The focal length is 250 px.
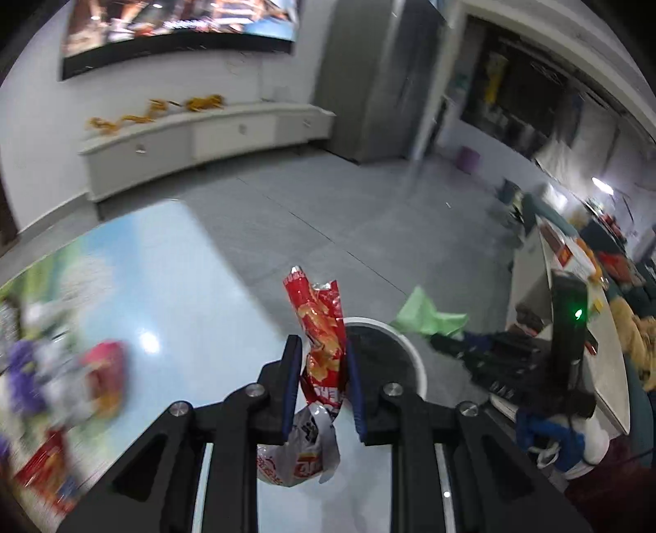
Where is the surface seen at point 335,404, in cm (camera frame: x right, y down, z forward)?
(0.5, 5.6, 10.0)

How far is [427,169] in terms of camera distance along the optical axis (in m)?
2.38

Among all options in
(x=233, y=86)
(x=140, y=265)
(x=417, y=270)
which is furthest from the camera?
(x=233, y=86)

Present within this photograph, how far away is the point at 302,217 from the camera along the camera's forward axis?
47.41 inches

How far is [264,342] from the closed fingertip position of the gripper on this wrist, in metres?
0.11

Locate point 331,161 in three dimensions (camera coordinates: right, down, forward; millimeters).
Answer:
(50, -915, 1863)

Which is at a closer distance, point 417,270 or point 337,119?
point 417,270

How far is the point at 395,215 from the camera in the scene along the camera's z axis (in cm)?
143.0

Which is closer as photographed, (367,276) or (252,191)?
(367,276)

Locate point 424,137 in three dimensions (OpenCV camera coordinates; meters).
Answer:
(1.113, -1.547, 2.346)

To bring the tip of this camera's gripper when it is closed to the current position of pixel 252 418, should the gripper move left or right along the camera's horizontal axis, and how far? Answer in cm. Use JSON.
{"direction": "left", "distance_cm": 2.2}

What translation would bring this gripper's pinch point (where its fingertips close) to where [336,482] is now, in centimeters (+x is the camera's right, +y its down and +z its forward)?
(1.0, 12.5, 1.6)

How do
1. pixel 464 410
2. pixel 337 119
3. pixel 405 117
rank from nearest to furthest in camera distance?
pixel 464 410 < pixel 337 119 < pixel 405 117

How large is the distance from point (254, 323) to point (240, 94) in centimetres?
178.8

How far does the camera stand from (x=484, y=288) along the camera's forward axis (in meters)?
1.13

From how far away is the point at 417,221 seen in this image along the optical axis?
4.756ft

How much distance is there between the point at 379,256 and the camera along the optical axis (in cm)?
110.9

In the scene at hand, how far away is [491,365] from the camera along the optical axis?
0.16 m

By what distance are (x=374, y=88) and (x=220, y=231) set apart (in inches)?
59.80

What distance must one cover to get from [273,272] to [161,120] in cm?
107.1

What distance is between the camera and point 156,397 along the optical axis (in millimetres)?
160

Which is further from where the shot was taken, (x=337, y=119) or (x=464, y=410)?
(x=337, y=119)

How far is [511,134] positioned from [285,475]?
13.967 feet

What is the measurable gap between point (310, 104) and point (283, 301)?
6.001 feet

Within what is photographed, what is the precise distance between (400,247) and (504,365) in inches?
43.21

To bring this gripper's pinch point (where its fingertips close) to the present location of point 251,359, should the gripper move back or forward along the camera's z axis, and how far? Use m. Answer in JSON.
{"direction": "forward", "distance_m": 0.078}

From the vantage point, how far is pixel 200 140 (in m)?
1.14
